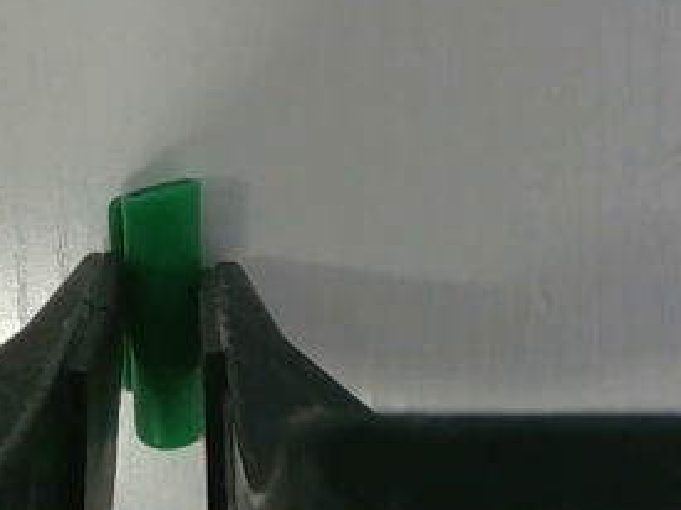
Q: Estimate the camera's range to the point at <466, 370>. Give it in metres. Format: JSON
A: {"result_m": 0.158}
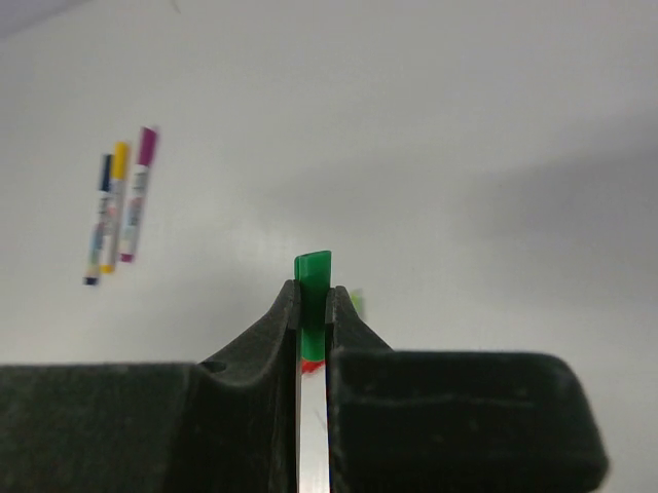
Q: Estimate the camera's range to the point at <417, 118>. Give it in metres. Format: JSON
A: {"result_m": 0.304}
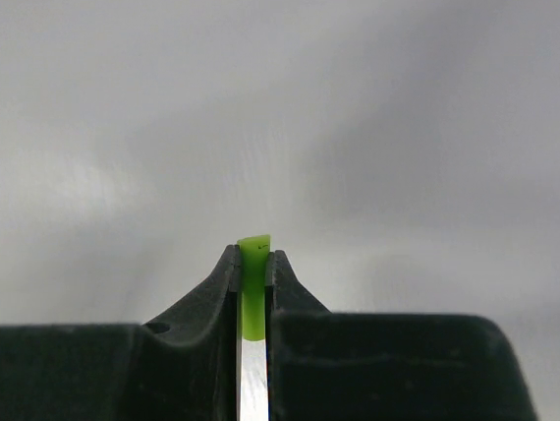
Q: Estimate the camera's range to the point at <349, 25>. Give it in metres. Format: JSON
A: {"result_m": 0.233}
